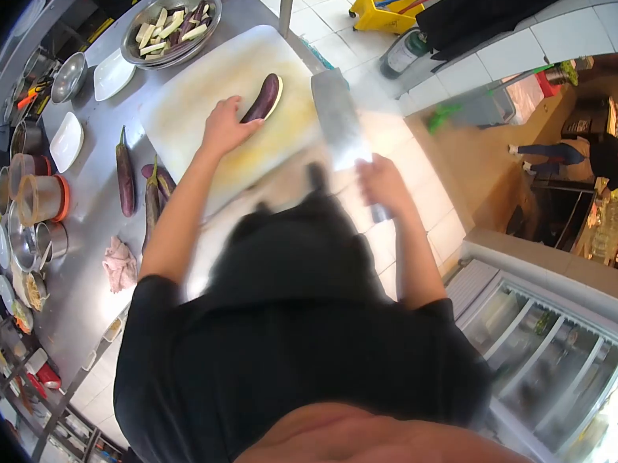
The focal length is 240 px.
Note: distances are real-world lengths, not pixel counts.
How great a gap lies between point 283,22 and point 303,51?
9.4cm

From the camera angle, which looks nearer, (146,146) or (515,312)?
(146,146)

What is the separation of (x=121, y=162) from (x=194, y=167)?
0.914 feet

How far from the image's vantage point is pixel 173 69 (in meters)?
0.423

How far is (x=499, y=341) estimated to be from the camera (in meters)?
0.939

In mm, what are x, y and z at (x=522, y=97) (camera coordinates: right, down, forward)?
(1605, -1044, 1091)

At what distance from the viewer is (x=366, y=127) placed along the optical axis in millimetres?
1331

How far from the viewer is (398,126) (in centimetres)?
139.4

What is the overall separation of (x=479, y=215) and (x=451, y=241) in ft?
1.491

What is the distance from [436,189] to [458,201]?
298mm

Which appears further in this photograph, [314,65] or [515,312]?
[515,312]

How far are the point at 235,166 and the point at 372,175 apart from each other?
283 mm

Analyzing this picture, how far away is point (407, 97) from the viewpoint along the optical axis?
1.228 m

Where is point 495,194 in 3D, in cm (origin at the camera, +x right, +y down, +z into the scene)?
(171.0, -35.1, 174.5)

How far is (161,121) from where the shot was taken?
45.6cm

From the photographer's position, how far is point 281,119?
478mm

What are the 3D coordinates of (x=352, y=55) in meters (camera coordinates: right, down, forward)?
(0.269, -1.176, 1.285)

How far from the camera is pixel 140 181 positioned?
48.7cm

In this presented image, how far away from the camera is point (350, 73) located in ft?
3.962

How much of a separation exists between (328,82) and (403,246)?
1.110ft
